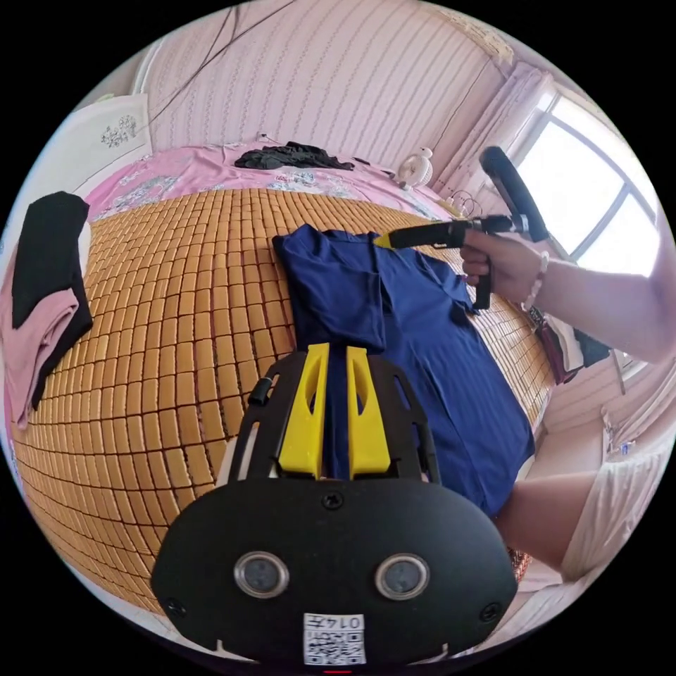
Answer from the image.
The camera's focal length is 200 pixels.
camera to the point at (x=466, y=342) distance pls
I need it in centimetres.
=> 42.3 centimetres
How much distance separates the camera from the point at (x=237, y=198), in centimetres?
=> 46.8 centimetres
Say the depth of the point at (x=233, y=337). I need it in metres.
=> 0.274 metres
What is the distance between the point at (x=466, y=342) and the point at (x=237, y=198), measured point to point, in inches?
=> 30.2 inches
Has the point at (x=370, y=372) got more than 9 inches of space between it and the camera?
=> no
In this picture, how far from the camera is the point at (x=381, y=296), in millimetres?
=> 385 millimetres
